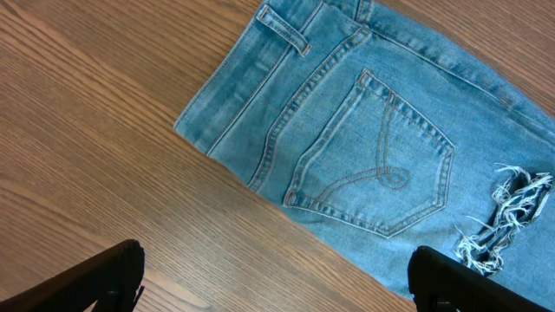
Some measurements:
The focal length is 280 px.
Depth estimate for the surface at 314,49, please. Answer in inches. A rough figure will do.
11 inches

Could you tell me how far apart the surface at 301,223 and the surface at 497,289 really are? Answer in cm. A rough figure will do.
24 centimetres

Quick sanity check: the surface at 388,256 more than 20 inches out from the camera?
no

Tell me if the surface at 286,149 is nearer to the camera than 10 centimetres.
no

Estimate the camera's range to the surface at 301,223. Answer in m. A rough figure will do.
0.30 metres

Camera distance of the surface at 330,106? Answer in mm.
281 millimetres

